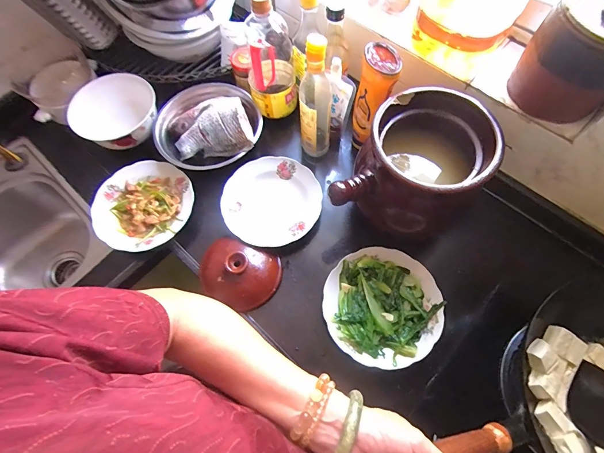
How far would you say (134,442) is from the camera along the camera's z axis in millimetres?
162

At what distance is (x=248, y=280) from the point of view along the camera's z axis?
0.595 m

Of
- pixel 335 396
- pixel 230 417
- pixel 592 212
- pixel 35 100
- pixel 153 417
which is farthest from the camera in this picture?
pixel 35 100

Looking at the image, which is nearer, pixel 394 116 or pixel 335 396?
pixel 335 396

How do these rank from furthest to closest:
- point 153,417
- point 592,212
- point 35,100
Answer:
point 35,100, point 592,212, point 153,417

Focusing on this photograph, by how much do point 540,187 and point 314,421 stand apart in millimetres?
611

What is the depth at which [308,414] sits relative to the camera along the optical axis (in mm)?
315

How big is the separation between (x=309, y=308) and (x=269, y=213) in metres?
0.208

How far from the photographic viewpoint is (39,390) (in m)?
0.169

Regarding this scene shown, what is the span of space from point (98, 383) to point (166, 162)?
1.847 ft

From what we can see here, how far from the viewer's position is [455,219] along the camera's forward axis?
581 millimetres

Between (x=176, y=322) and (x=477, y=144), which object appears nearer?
(x=176, y=322)

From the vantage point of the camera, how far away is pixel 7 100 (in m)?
0.790

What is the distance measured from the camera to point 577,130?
51.8 cm

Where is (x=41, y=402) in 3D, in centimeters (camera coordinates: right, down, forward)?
(-13.4, 9.0, 16.6)

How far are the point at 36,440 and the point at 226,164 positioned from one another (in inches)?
22.56

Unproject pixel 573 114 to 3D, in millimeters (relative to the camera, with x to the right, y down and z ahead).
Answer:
(445, -183, 530)

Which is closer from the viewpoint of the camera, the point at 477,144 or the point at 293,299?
the point at 477,144

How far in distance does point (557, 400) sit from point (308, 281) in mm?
412

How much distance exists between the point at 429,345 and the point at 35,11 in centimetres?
103.2

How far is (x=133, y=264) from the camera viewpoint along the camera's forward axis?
0.659 meters

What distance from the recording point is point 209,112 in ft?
2.274

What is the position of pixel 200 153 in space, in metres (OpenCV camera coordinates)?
(-0.223, -0.160, 0.711)
